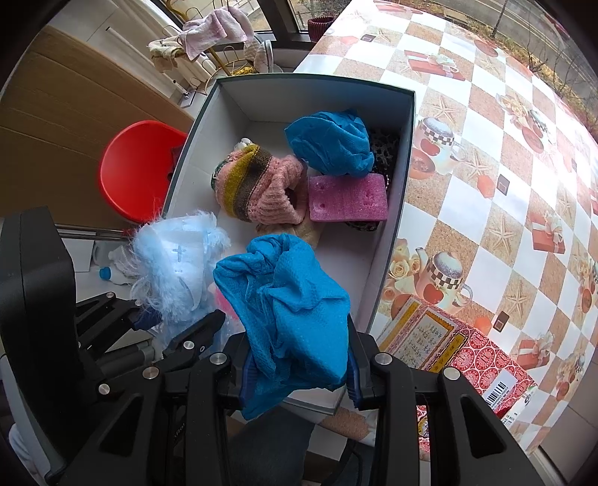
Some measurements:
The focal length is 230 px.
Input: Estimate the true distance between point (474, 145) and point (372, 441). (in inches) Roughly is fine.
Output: 16 in
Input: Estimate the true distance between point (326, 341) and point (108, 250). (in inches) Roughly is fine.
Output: 46 in
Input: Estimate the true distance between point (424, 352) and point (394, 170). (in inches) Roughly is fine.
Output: 7 in
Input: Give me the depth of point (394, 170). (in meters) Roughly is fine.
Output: 0.20 m
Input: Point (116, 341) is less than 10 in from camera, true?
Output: yes
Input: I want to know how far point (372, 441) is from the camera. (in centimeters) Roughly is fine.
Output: 23 cm
